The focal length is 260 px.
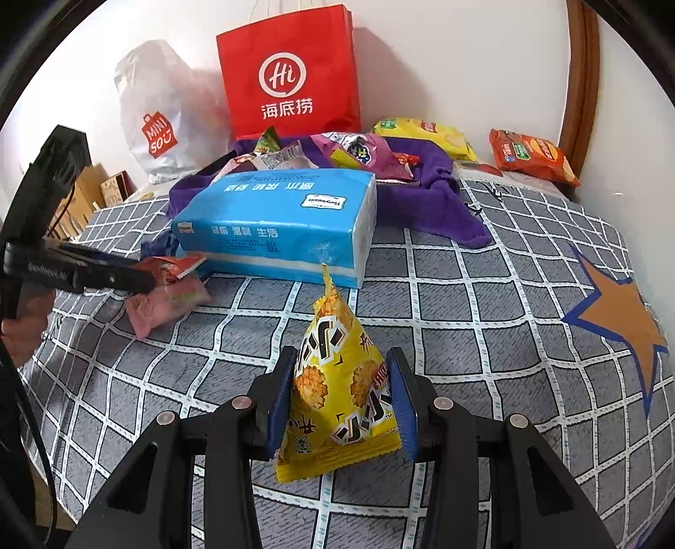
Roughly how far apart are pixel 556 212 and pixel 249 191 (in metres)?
0.368

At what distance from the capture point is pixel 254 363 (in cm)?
14.5

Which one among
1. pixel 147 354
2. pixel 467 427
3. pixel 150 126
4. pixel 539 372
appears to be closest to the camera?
pixel 467 427

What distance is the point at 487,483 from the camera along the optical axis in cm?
8.8

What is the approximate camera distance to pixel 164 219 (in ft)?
0.954

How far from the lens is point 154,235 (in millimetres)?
267

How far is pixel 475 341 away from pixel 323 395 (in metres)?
0.108

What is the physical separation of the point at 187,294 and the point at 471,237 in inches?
9.49

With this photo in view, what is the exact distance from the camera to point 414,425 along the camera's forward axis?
0.227 ft

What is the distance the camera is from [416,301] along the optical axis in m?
0.172

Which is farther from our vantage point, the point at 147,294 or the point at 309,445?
the point at 147,294

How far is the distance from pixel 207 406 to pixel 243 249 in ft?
0.359

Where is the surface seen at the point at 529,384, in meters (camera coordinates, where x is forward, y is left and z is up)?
(0.116, -0.109, -0.057)

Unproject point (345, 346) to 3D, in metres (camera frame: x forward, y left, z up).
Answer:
(0.088, -0.001, -0.020)

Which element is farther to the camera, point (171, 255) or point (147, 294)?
point (171, 255)

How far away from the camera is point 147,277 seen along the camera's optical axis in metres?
0.157

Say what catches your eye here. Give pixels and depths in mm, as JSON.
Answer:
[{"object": "yellow snack", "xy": [337, 392], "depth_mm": 87}]

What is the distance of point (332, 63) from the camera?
0.287 meters
